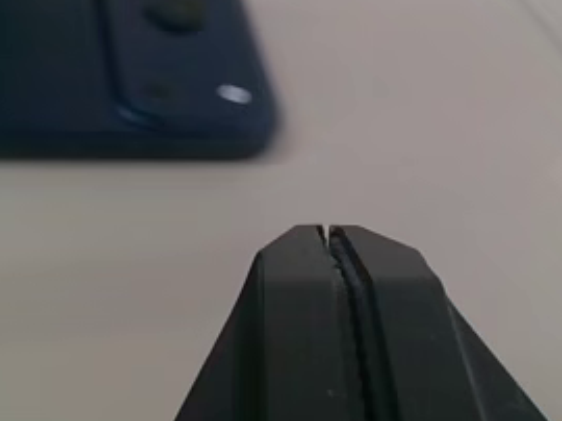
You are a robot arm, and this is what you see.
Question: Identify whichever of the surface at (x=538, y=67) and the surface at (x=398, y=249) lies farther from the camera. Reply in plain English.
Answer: Of the surface at (x=538, y=67) and the surface at (x=398, y=249), the one sitting further away is the surface at (x=538, y=67).

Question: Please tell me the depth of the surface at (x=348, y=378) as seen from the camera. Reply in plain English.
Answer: The distance between the lens and the surface at (x=348, y=378) is 2.7 inches.

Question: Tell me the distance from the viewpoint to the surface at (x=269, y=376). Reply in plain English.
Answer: Seen from the camera, the surface at (x=269, y=376) lies at a depth of 2.6 inches.

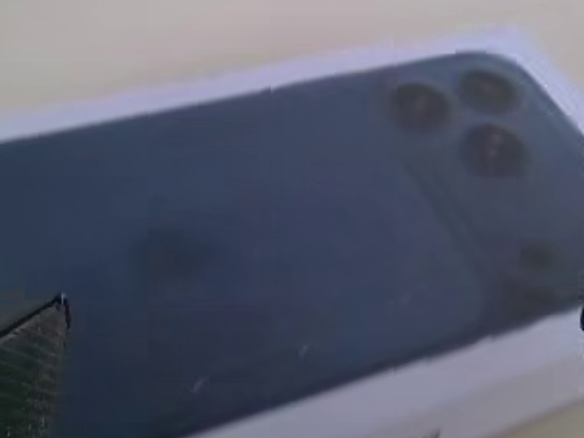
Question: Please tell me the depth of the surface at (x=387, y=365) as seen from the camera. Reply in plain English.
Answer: The distance between the lens and the surface at (x=387, y=365) is 5.0 inches.

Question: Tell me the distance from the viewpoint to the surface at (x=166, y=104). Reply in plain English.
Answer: Seen from the camera, the surface at (x=166, y=104) lies at a depth of 6.5 inches.

